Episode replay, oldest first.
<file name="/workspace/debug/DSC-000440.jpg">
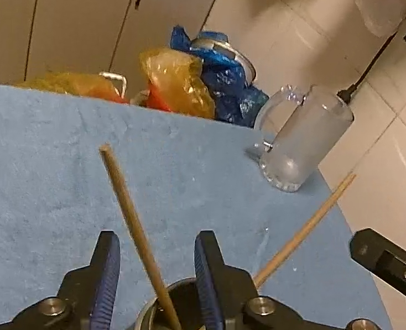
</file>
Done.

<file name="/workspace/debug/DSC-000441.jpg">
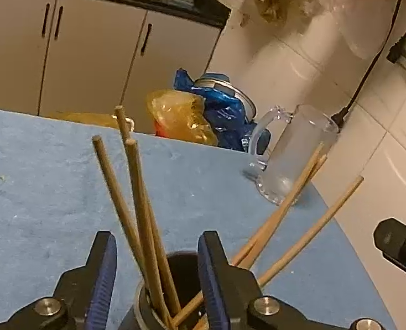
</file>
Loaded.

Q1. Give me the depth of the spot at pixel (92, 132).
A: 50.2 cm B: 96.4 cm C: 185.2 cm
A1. A

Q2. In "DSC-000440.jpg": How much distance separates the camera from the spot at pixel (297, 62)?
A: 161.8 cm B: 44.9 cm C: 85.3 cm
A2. C

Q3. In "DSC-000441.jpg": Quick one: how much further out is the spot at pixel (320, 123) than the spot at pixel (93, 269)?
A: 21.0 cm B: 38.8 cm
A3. B

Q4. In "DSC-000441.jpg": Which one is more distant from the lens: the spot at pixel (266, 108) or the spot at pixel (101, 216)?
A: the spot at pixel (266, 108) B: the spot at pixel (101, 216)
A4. A

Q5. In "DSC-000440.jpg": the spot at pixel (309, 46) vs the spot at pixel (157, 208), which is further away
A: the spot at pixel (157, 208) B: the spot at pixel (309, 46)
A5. B

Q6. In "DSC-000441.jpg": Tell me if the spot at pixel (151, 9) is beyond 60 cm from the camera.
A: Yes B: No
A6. A

